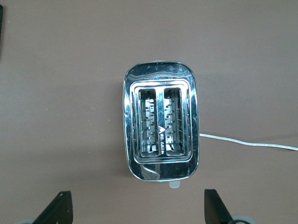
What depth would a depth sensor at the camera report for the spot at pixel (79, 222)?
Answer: 64.7 cm
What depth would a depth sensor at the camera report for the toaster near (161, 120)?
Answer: 46.1 cm
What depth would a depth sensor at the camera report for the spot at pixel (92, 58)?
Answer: 64.3 cm
